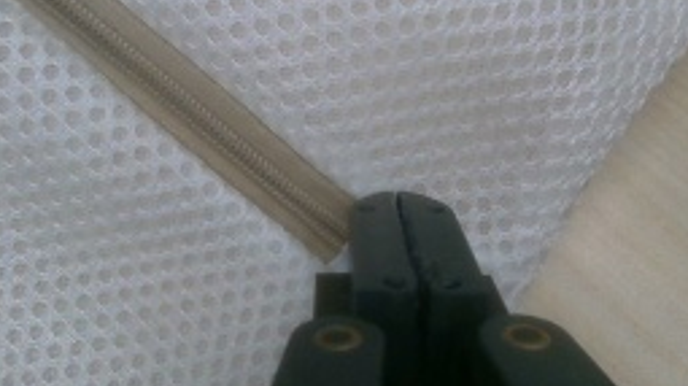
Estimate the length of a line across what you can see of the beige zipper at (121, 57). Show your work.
Physical span ≈ 1.3 cm
Edge pixels: (105, 76), (147, 27)
Span in the image = √((147 − 105)² + (76 − 27)²) = 65 px
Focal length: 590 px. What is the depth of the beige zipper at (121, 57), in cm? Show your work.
Depth = focal length × physical span ÷ span in the image = 590 × 1.3 ÷ 65 = 11.8 cm
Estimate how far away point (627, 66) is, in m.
0.114
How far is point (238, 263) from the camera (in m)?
0.097
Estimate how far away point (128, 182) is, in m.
0.107
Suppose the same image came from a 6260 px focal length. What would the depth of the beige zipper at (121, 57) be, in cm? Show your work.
Depth = focal length × physical span ÷ span in the image = 6260 × 1.3 ÷ 65 = 125.2 cm
